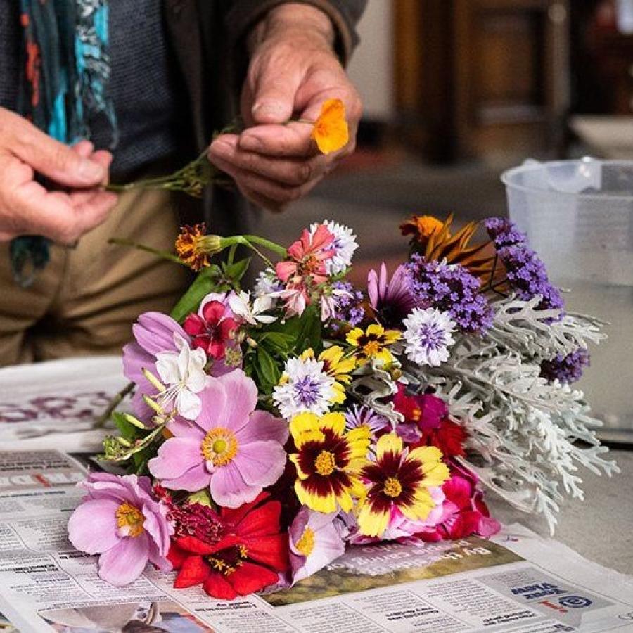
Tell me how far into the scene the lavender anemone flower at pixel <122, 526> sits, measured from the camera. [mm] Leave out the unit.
1024
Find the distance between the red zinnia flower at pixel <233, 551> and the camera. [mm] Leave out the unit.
1012
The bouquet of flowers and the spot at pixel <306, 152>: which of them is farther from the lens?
spot at pixel <306, 152>
